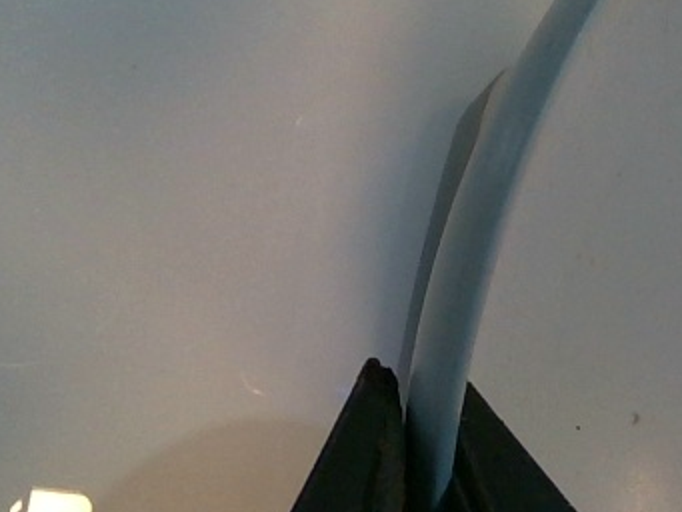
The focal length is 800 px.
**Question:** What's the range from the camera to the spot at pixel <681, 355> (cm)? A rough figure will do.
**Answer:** 14

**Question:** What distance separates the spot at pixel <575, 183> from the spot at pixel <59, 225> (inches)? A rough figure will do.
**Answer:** 11

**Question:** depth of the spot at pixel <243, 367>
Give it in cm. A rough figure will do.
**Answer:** 40

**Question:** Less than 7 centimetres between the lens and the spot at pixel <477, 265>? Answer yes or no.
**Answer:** No.

